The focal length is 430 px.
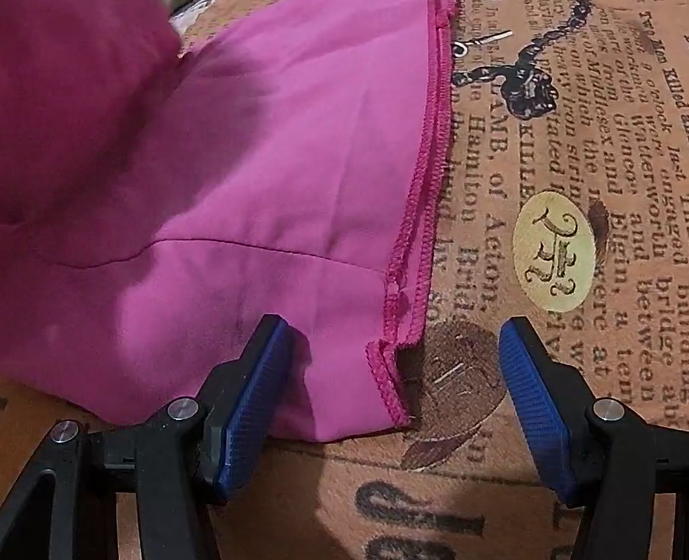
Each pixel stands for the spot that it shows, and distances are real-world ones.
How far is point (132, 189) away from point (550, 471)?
0.18 m

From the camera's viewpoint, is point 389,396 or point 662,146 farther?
point 662,146

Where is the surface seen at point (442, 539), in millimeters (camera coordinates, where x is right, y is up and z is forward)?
(21, -64, 87)

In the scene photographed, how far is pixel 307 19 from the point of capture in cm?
19.7

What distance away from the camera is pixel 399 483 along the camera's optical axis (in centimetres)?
9.7

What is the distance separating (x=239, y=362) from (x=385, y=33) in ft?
0.52

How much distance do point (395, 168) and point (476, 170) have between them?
28 millimetres

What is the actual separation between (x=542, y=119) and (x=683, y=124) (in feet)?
0.24

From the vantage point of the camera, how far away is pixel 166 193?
0.16 metres

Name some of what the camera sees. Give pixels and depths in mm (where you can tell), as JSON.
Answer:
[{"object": "newspaper-print bedspread", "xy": [647, 152], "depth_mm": 134}, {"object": "pink pants", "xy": [33, 55]}]

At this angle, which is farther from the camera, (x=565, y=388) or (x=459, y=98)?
(x=459, y=98)

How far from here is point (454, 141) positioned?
14.6 cm

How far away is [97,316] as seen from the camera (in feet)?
0.47

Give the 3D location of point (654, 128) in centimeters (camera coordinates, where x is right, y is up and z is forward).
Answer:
(13.2, 6.1, 13.8)

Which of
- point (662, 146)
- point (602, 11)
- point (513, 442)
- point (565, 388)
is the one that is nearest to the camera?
point (565, 388)

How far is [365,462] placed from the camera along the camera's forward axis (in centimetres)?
10.3

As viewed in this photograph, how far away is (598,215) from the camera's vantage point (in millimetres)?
129

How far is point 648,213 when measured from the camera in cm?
12.6
